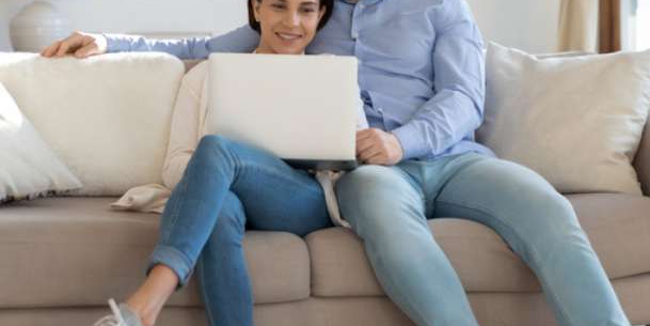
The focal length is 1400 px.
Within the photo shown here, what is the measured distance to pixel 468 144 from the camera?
2.95 metres

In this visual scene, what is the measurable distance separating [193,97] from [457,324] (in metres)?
0.81

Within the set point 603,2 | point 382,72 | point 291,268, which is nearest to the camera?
point 291,268

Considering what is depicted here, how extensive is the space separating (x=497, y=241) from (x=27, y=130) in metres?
1.01

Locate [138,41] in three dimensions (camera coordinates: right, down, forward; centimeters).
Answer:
(-44, -28, 329)

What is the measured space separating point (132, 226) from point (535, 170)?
38.2 inches

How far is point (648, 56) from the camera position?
3189mm

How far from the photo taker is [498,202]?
2.65 meters

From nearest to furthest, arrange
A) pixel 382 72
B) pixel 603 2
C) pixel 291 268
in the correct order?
pixel 291 268 → pixel 382 72 → pixel 603 2

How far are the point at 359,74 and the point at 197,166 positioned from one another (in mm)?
649

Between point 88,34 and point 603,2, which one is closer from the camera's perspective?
point 88,34

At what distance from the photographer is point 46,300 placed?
8.38 feet

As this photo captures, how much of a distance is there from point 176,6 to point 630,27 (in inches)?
77.2

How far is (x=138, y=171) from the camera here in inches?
120

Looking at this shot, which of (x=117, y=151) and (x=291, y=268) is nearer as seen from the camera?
(x=291, y=268)

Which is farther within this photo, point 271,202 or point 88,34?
point 88,34

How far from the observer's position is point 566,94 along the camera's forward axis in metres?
3.15

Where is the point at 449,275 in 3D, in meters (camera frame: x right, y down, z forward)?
(0.22, 0.20, 2.51)

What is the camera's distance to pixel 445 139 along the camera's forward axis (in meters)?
2.87

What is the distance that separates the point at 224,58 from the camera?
102 inches

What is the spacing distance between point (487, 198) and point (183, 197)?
1.96 ft

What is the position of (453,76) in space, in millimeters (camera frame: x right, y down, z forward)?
(276, -186, 3004)

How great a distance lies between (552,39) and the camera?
6396 millimetres
